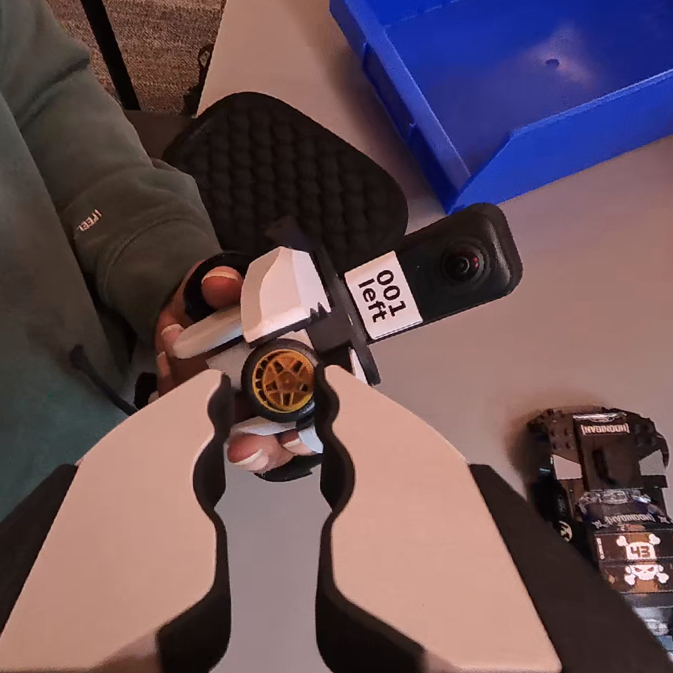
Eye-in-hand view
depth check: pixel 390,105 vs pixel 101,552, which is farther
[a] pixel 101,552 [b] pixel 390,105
[b] pixel 390,105
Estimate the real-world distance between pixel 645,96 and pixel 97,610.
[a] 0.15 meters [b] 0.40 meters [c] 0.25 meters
[b] 0.40 meters
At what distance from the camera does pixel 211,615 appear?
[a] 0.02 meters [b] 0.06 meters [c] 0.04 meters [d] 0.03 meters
[b] 0.06 meters
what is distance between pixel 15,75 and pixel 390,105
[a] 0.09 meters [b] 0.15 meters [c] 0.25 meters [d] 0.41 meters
[c] 0.25 meters
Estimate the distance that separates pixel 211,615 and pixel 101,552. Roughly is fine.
0.02 meters
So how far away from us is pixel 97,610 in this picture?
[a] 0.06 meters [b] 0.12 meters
[a] 0.06 meters
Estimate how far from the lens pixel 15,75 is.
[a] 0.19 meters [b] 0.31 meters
[b] 0.31 meters
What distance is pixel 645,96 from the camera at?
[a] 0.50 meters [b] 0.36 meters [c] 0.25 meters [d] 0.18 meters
[b] 0.36 meters
